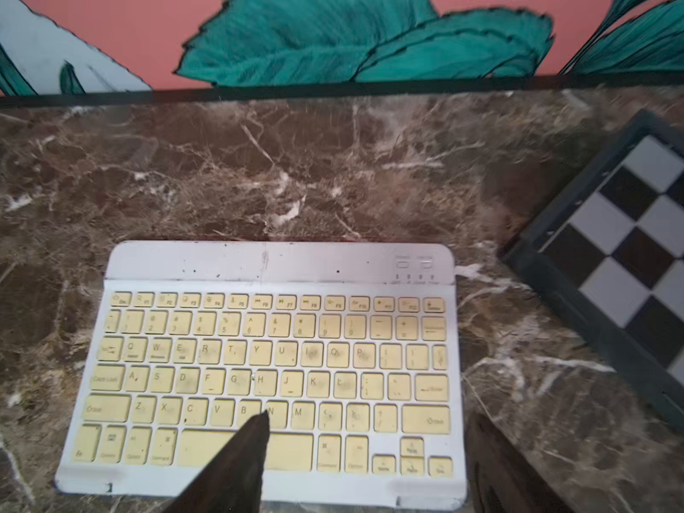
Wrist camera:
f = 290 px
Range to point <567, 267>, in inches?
about 6.2 inches
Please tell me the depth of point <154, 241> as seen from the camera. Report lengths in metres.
about 0.232 metres
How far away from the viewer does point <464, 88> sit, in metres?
about 0.249 metres
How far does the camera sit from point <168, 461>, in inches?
about 7.1 inches
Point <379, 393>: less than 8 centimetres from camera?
no
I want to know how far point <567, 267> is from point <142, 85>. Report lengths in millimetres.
about 370 millimetres
